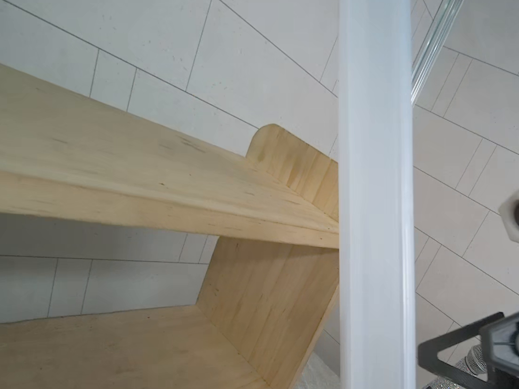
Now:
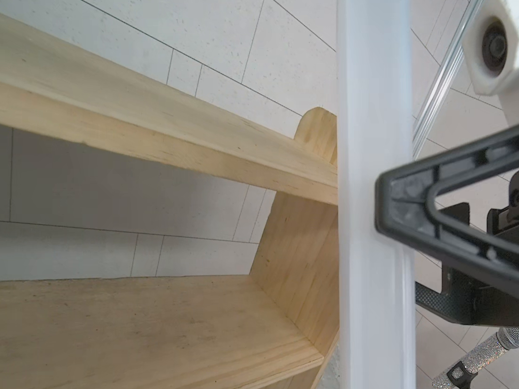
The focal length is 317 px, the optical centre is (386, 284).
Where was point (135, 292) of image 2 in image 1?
[44, 338]
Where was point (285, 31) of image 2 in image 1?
[237, 37]
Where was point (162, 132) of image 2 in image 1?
[40, 172]
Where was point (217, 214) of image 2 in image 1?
[159, 234]
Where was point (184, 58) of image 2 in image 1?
[113, 60]
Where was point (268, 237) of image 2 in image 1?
[217, 264]
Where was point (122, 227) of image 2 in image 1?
[36, 252]
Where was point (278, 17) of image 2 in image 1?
[229, 22]
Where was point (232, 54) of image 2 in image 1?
[174, 59]
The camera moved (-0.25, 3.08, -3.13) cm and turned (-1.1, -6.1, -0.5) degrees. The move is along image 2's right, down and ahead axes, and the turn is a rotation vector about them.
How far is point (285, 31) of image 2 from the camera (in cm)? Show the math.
Match in image 1: (237, 37)
Lens distortion: small, but non-square pixels can throw off triangulation
Estimated depth ≈ 50.2 cm
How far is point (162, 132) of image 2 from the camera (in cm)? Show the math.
Match in image 1: (40, 172)
Lens distortion: small, but non-square pixels can throw off triangulation
Estimated depth ≈ 16.8 cm
